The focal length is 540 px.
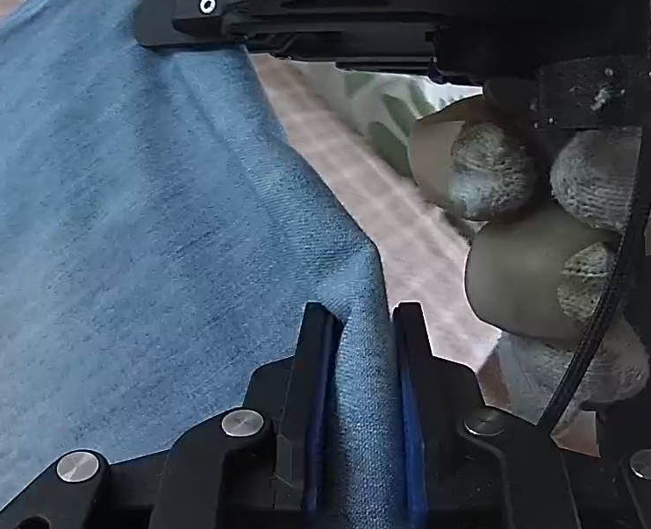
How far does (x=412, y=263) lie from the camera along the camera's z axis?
19.03 inches

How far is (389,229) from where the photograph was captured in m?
0.50

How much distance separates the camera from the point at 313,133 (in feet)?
1.76

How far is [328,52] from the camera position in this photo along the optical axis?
0.481ft

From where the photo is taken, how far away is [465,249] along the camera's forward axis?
1.802 feet

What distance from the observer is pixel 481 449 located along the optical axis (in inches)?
2.88

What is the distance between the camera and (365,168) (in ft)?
1.79

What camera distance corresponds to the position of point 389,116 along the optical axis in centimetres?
57.5
